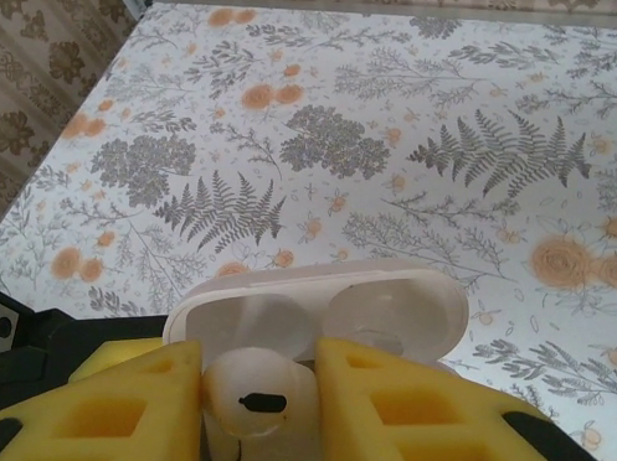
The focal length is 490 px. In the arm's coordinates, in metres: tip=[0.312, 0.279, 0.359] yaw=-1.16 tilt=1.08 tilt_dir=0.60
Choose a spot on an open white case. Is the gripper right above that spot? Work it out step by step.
Open white case: pixel (318, 309)
Going straight down, the gripper lands at: (259, 362)
Gap right in the picture ≈ 0.013 m
Gap up in the picture ≈ 0.008 m
Picture right, in the arm's axes = (cos(yaw), sin(yaw)) = (cos(-1.16), sin(-1.16)) = (0.399, -0.917)
Picture up, in the arm's axes = (-sin(yaw), cos(yaw)) = (0.917, 0.399)
Move = gap right × picture right + gap up × picture up = 0.013 × (0.399, -0.917) + 0.008 × (0.917, 0.399) = (0.013, -0.009) m
Target = tip + move = (0.312, 0.279) + (0.013, -0.009) = (0.325, 0.270) m
Length of the move = √(0.013² + (-0.009)²) = 0.016 m
Lined up (within 0.02 m)? 0.016 < 0.02, so yes
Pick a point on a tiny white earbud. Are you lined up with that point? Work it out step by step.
Tiny white earbud: pixel (250, 402)
Going straight down, the gripper lands at: (259, 362)
Gap right in the picture ≈ -0.001 m
Gap up in the picture ≈ -0.007 m
Picture right, in the arm's axes = (cos(yaw), sin(yaw)) = (cos(-1.16), sin(-1.16)) = (0.399, -0.917)
Picture up, in the arm's axes = (-sin(yaw), cos(yaw)) = (0.917, 0.399)
Move = gap right × picture right + gap up × picture up = -0.001 × (0.399, -0.917) + (-0.007) × (0.917, 0.399) = (-0.007, -0.002) m
Target = tip + move = (0.312, 0.279) + (-0.007, -0.002) = (0.305, 0.277) m
Length of the move = √((-0.007)² + (-0.002)²) = 0.007 m
Lined up (within 0.02 m)? 0.007 < 0.02, so yes
